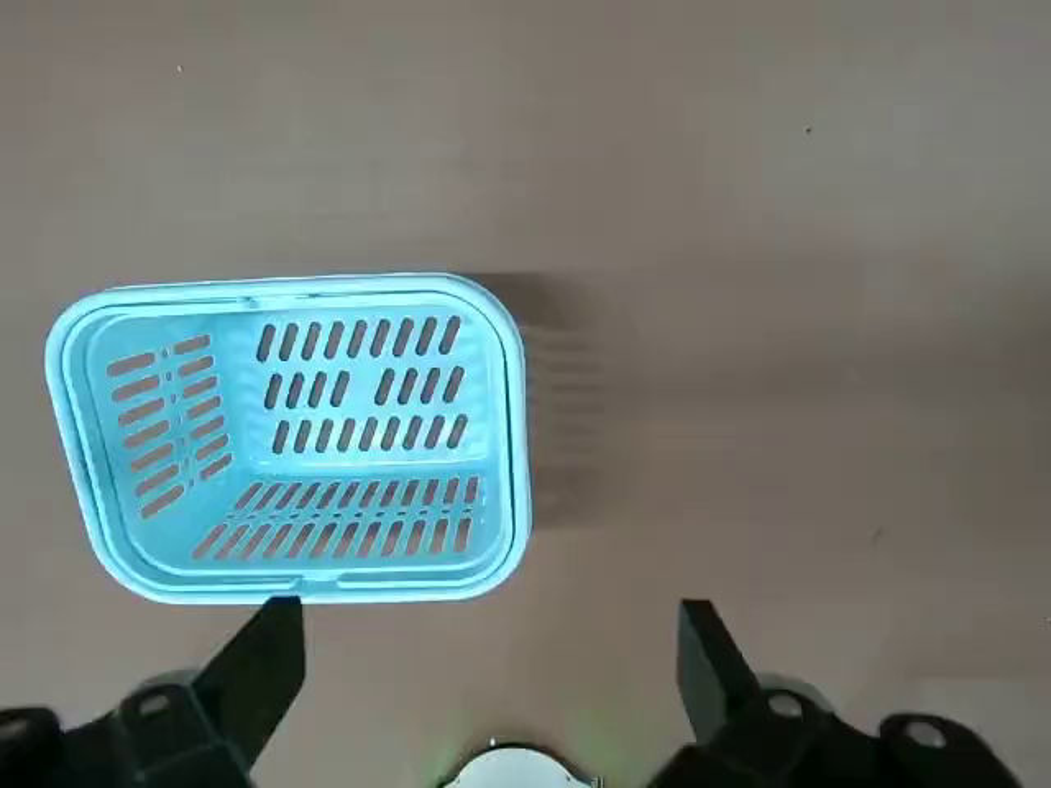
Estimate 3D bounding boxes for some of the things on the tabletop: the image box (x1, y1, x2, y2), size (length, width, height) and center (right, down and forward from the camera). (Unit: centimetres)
- light blue plastic basket: [46, 274, 530, 602], [32.0, 23.3, 18.1], [-15.8, 1.6, 52.6] cm

